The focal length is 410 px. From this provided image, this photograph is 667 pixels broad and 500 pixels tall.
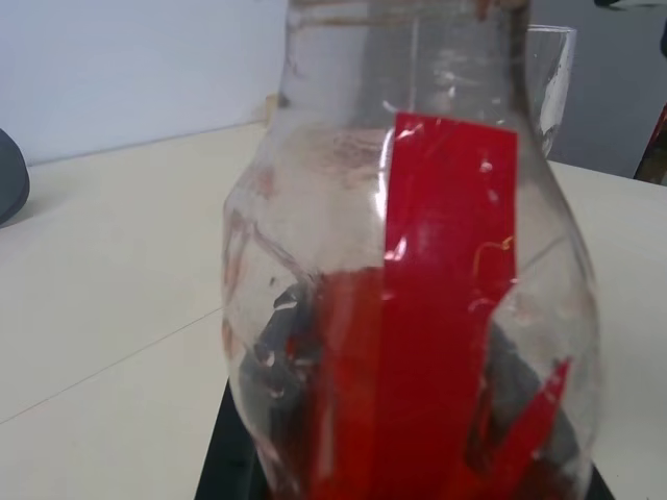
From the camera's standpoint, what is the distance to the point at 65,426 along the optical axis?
0.200 metres

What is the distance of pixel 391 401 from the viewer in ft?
0.209

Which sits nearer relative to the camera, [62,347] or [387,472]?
[387,472]

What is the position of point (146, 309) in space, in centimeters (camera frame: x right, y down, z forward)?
(-12.7, 3.9, 27.8)

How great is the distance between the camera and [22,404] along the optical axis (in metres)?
0.210

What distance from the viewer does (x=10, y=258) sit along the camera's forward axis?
32.8 cm

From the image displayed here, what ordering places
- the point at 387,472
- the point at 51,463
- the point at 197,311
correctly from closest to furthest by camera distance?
the point at 387,472 → the point at 51,463 → the point at 197,311

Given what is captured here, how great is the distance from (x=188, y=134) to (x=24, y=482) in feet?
1.908

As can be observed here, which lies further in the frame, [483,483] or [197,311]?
[197,311]

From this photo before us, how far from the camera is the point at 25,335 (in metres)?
0.252

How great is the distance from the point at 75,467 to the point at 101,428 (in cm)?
2.0

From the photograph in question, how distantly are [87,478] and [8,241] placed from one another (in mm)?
268

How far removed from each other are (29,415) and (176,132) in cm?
52.8

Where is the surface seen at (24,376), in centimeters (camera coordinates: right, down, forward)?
(-17.1, 6.9, 22.5)

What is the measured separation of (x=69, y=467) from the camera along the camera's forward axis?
0.183 metres

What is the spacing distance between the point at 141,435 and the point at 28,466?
1.86 inches

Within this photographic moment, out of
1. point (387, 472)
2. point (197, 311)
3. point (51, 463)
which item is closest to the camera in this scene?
point (387, 472)

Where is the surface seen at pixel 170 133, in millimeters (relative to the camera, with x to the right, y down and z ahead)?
(-255, -186, 640)

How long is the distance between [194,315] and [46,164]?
396 millimetres

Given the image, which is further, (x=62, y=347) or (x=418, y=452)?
(x=62, y=347)

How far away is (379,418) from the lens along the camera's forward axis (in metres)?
0.060

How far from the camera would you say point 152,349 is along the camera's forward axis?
0.807 ft

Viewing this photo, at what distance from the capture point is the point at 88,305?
0.914 ft
